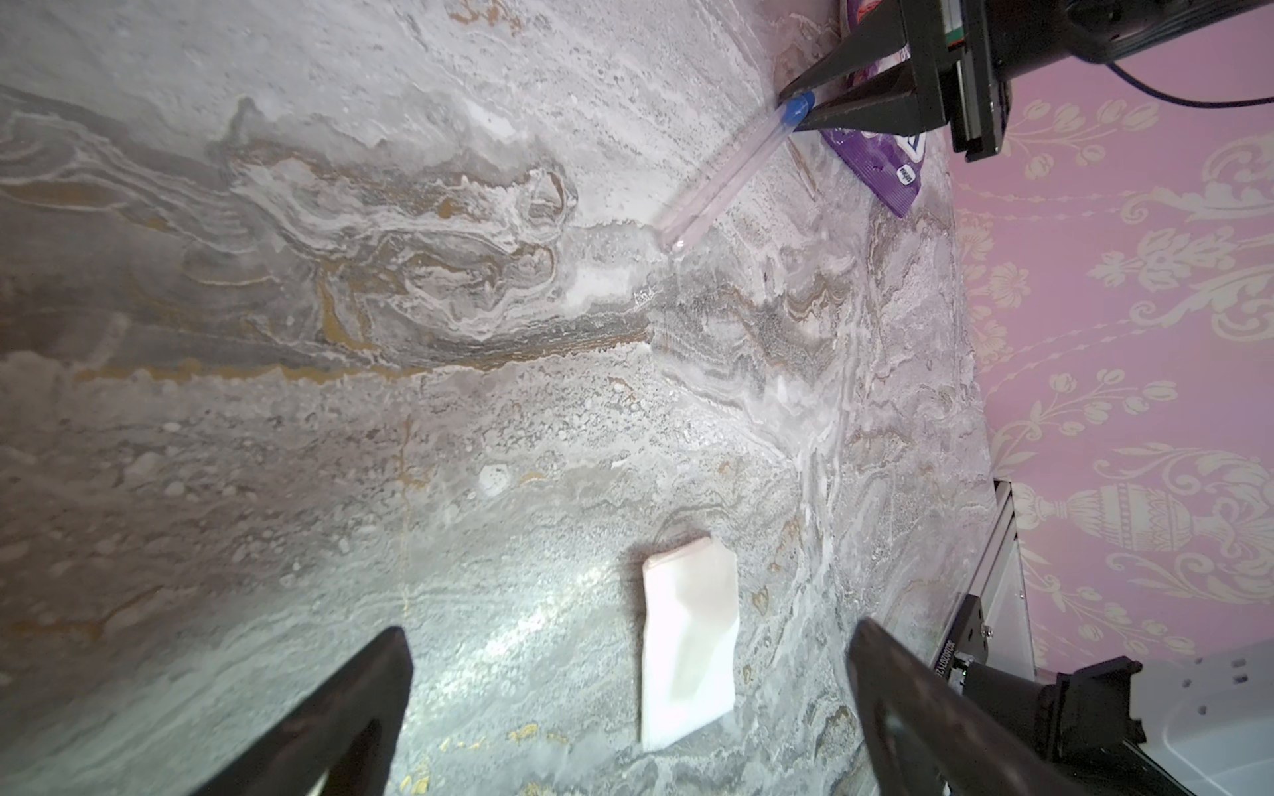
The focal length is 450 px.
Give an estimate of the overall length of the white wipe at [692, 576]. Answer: 8.2cm
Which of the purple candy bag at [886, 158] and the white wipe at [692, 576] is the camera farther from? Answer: The purple candy bag
